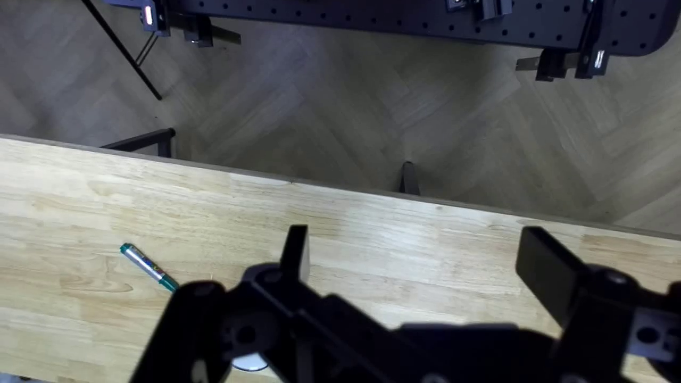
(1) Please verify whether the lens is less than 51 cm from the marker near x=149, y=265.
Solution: Nope
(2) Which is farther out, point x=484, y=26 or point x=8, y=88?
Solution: point x=8, y=88
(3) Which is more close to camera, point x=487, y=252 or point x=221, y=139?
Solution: point x=487, y=252
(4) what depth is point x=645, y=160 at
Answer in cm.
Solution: 120
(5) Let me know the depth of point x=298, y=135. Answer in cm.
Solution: 130
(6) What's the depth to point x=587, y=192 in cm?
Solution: 125
